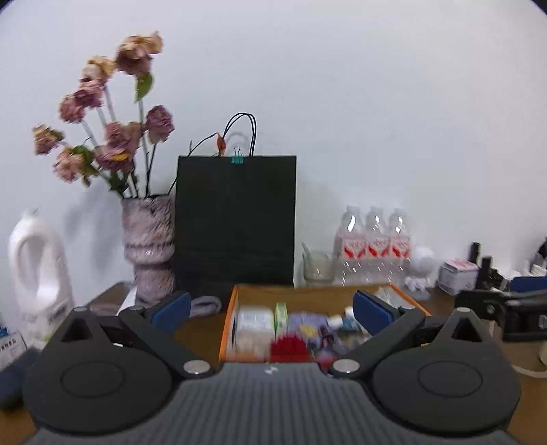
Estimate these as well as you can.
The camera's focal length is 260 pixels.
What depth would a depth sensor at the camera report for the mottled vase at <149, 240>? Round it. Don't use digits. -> Twenty inches
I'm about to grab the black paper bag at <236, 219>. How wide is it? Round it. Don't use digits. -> Ten inches
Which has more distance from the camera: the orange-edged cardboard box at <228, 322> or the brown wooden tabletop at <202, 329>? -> The brown wooden tabletop
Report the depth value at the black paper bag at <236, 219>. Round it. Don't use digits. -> Twenty inches
